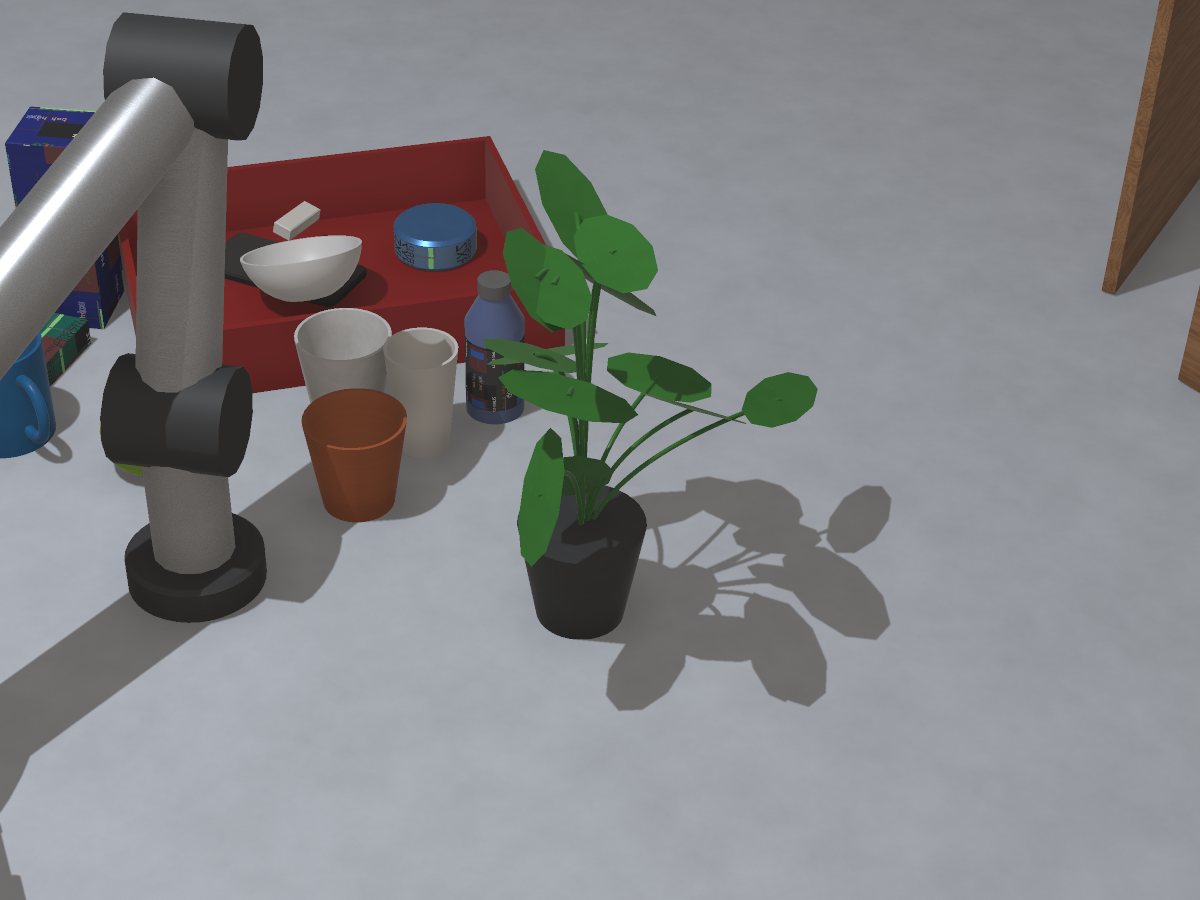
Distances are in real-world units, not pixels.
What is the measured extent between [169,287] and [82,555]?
1.004 feet

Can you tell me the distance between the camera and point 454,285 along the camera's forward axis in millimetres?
2112

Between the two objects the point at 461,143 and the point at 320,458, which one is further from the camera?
the point at 461,143

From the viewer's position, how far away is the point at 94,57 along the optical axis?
8.213 feet

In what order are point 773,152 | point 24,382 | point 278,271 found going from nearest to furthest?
point 24,382, point 278,271, point 773,152

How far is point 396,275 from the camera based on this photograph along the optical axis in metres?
2.12

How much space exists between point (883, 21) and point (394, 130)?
2.201 feet

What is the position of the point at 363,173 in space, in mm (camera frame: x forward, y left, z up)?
(2191, 249, 291)

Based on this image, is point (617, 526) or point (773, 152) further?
point (773, 152)

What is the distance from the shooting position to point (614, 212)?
2242 millimetres

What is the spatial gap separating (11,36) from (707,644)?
4.410 ft

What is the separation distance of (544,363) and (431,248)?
59.9cm

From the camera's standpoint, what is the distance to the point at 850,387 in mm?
1991

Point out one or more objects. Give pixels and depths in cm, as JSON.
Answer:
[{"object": "can", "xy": [435, 237], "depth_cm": 211.9}, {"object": "cup", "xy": [423, 386], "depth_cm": 182.9}]

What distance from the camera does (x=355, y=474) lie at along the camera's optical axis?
176.7cm

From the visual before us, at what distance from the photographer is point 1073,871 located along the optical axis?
1511mm

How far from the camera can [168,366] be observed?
1.59 m

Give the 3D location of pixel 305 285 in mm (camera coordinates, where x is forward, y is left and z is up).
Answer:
(2006, 284, 158)
